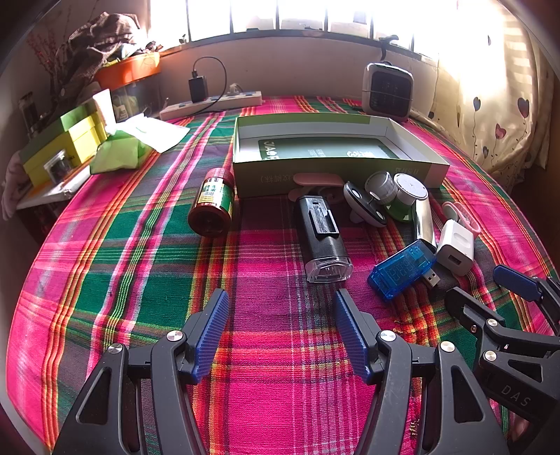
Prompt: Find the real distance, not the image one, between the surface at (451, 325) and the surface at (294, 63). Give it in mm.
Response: Roughly 690mm

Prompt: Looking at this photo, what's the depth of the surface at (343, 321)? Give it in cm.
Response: Roughly 9.4cm

